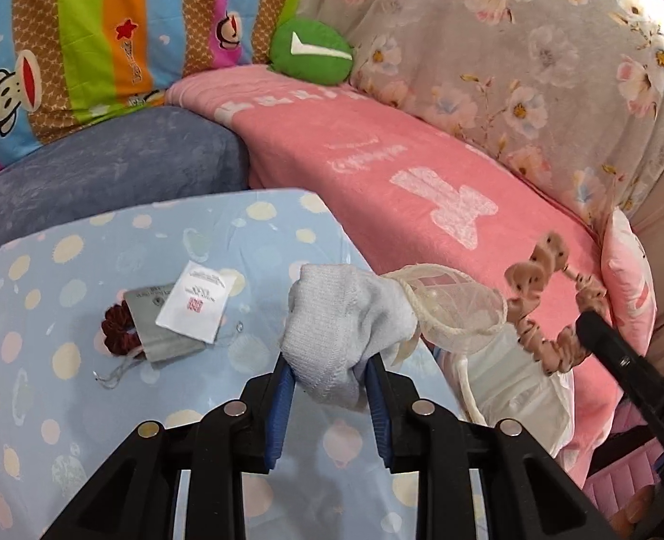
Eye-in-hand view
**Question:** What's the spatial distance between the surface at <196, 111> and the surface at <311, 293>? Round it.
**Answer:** 89 centimetres

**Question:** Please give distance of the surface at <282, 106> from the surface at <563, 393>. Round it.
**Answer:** 93 centimetres

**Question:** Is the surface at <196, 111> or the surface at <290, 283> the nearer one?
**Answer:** The surface at <290, 283>

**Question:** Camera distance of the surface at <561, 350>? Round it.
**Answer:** 11 centimetres

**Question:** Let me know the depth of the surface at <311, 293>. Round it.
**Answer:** 11 centimetres

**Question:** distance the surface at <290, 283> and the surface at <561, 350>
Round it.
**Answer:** 33 centimetres

